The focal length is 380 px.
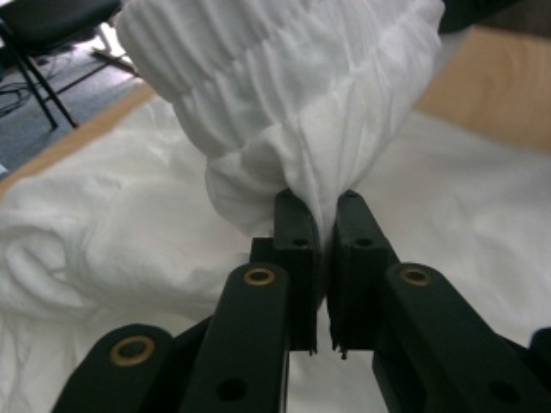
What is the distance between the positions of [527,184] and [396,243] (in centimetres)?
12.0

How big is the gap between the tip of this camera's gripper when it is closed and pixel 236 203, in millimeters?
29

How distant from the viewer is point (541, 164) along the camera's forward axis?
301 millimetres

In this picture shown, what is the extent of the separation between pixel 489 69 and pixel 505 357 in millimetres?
423

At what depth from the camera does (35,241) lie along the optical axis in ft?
0.878

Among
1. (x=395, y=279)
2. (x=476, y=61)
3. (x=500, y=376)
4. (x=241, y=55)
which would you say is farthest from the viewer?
(x=476, y=61)

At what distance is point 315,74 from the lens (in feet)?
0.342

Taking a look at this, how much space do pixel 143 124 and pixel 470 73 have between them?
13.54 inches

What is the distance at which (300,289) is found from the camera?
8.0 cm

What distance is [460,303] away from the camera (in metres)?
0.063

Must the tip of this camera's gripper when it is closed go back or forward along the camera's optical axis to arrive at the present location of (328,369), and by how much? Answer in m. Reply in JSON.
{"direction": "forward", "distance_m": 0.114}

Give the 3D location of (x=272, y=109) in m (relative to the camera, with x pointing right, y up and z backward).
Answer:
(-0.001, 0.027, -0.103)

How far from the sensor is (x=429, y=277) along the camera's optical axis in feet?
0.234

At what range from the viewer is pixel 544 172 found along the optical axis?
0.295 metres

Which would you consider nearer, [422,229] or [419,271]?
[419,271]

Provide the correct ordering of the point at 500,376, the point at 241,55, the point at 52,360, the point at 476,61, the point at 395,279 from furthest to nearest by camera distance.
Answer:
the point at 476,61, the point at 52,360, the point at 241,55, the point at 395,279, the point at 500,376

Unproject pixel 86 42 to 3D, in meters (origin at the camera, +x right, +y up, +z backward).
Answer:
(-0.957, 0.835, -1.901)

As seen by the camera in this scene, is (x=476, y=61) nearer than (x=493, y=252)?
No

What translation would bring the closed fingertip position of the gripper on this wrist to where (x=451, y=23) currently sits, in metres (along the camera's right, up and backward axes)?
(0.073, 0.095, -0.063)

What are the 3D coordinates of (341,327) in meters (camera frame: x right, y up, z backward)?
(0.014, -0.026, -0.081)

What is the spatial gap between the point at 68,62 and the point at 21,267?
1935mm

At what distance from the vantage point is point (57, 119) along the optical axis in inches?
60.25

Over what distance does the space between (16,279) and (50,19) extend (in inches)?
44.97

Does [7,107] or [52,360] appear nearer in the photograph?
[52,360]

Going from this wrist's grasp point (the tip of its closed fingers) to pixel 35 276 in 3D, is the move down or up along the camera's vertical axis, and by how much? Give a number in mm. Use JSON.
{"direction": "down", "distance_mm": 41}

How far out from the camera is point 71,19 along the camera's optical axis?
1.108m

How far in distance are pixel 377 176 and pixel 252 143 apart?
226mm
